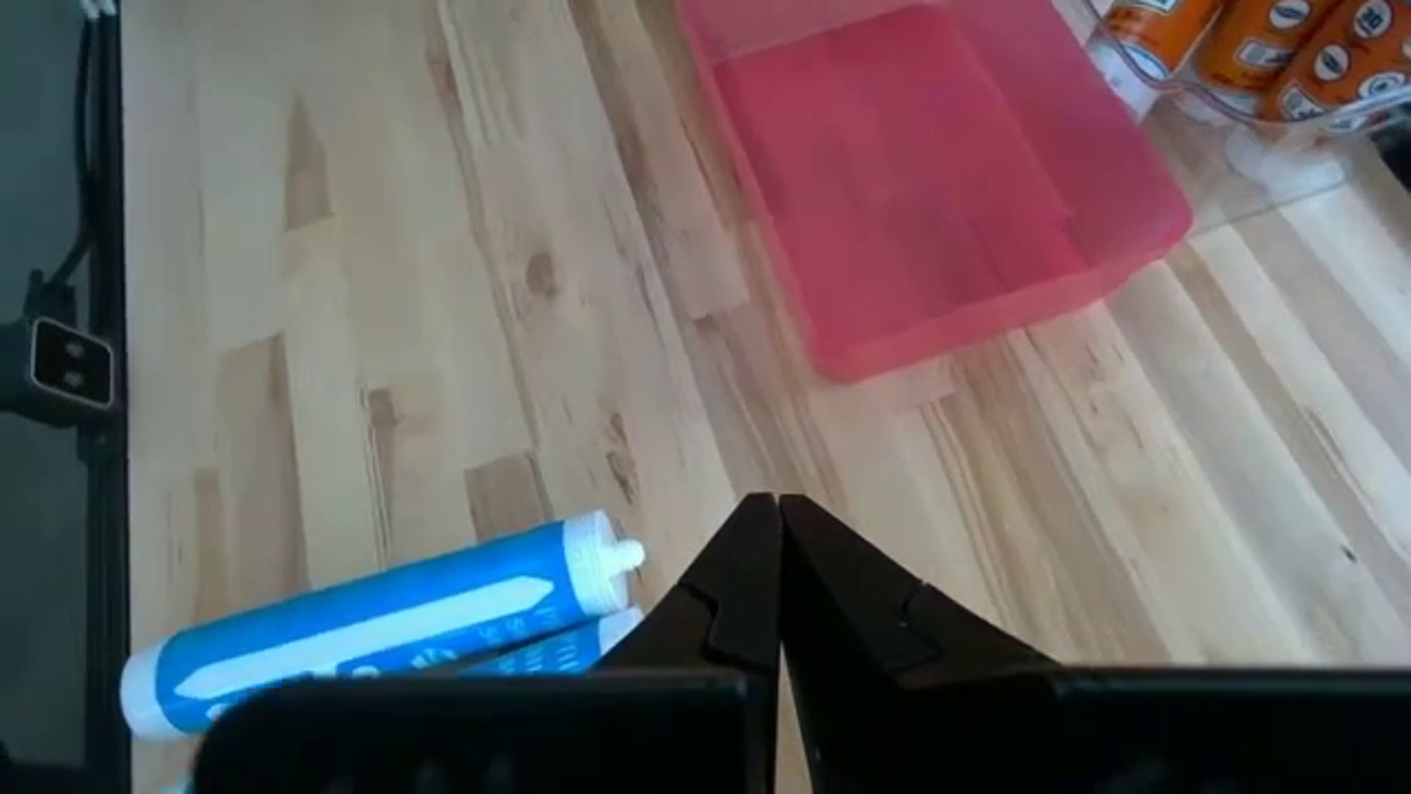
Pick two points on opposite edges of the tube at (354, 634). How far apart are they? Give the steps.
True size ≈ 23.0 cm
Edge pixels: (121, 702), (642, 551)
Size in pixels = √((642 − 121)² + (702 − 551)²) = 542 px
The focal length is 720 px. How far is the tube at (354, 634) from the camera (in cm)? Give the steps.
Depth = focal length × true size / size in pixels = 720 × 23.0 / 542 = 30.6 cm
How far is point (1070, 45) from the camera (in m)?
0.372
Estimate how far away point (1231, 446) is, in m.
0.357
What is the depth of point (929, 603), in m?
0.070
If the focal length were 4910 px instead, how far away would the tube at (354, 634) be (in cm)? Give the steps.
Depth = focal length × true size / size in pixels = 4910 × 23.0 / 542 = 208.4 cm
